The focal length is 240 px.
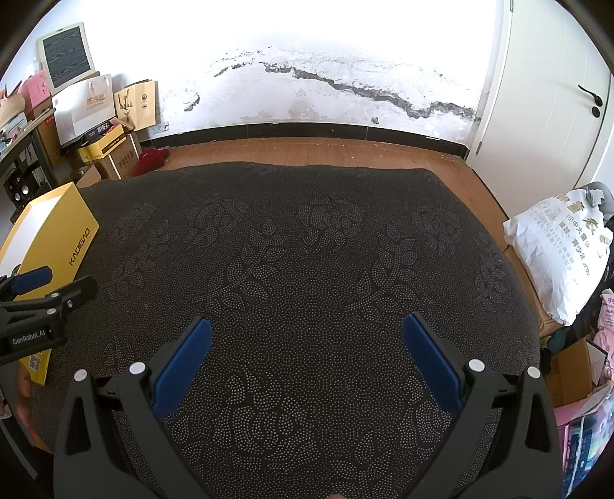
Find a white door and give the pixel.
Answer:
[545, 95]

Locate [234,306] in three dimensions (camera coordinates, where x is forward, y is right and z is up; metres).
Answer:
(0.232, -0.078, -0.058)

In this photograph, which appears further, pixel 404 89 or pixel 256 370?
pixel 404 89

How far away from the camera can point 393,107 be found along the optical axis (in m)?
1.24

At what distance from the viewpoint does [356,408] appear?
0.17 m

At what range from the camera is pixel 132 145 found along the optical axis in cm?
110.9

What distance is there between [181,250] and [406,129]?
159.1 centimetres

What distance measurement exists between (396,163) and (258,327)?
1343 millimetres

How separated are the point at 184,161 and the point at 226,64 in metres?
0.68

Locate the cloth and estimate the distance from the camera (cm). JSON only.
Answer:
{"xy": [307, 249], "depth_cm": 28.1}

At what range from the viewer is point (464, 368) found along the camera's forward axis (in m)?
0.06

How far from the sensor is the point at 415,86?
110.9 cm

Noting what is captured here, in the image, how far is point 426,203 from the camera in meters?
0.35

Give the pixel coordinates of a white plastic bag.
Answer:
[560, 249]

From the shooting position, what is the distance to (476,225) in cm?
32.0

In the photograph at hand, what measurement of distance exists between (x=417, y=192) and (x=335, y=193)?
0.480ft

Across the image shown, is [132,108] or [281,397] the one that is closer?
[281,397]

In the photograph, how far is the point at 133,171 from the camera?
1189 mm

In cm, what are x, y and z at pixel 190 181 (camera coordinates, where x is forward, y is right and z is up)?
(37.3, -21.3, 12.6)

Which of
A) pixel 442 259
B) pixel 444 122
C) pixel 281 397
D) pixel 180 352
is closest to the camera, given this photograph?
pixel 180 352
